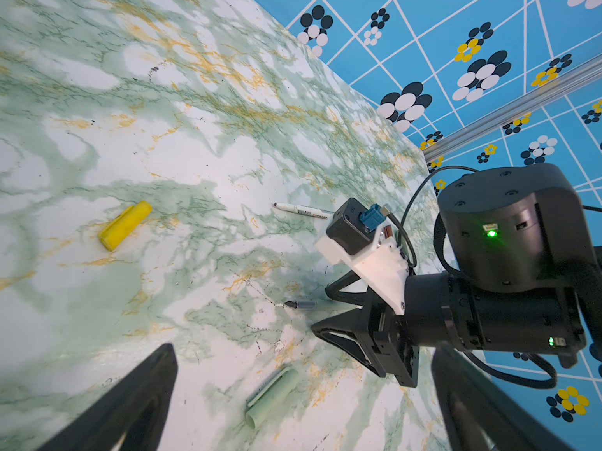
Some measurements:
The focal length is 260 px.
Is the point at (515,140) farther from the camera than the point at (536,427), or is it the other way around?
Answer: Looks like the point at (515,140).
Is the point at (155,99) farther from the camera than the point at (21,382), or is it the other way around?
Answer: Looks like the point at (155,99).
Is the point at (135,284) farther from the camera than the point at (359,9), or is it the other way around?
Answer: Looks like the point at (359,9).
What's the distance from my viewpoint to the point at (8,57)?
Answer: About 0.176 meters from the camera.
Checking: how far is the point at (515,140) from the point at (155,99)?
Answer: Roughly 0.939 meters.
